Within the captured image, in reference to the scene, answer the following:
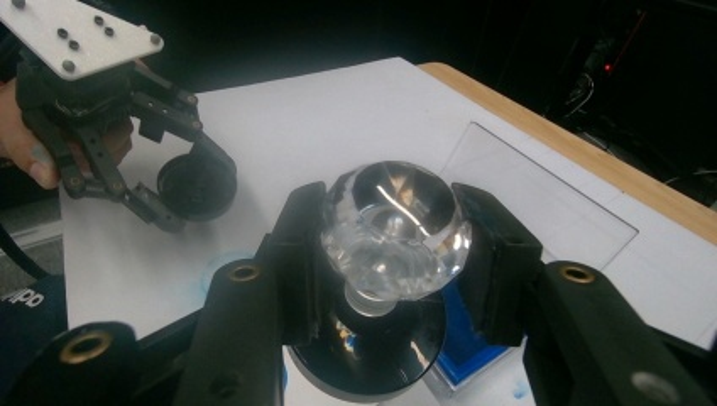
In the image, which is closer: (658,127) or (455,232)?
(455,232)

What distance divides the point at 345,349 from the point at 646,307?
30.1 centimetres

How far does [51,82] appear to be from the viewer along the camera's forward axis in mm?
222

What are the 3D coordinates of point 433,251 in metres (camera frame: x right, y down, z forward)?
(0.017, 0.011, 0.082)

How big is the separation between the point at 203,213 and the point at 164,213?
0.024m

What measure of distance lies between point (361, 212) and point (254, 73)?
1.188m

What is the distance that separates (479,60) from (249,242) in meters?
1.396

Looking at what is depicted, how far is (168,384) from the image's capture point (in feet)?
0.194

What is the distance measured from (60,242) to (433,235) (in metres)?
1.353

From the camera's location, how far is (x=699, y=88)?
1.395 metres

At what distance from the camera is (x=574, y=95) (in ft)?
5.618

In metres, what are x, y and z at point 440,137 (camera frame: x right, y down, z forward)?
(0.100, -0.079, 0.446)

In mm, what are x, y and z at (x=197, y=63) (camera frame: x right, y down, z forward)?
(-443, -384, 1007)

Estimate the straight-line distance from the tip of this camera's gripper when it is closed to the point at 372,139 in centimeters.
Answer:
32.7

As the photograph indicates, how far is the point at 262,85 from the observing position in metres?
0.510

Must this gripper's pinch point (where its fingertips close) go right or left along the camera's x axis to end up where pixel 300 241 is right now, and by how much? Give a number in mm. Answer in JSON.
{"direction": "left", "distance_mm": 21}

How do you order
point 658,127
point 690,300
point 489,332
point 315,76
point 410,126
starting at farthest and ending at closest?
1. point 658,127
2. point 315,76
3. point 410,126
4. point 690,300
5. point 489,332

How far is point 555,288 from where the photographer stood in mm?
65

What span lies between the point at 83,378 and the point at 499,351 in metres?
0.233

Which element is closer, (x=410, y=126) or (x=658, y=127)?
(x=410, y=126)

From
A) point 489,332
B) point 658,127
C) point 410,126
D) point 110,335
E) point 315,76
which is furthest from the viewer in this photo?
point 658,127

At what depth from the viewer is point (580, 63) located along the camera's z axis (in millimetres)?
1640

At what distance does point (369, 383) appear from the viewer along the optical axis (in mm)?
94

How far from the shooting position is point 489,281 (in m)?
0.078

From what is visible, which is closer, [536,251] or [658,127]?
[536,251]

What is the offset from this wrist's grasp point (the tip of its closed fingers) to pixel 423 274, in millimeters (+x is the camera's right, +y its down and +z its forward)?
(6, 9, -32)

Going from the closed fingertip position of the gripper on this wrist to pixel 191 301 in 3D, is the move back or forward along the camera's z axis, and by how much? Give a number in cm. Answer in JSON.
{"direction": "forward", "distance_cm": 14.5}
